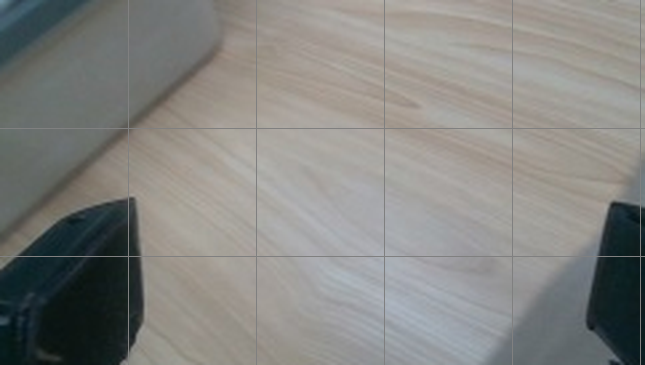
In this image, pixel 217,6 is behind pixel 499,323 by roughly 17.1 cm.
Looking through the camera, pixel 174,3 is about 30.1 cm away.
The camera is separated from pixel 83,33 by 26.8 cm.
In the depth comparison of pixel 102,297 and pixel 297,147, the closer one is pixel 102,297.
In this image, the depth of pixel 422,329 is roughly 21.0 cm.
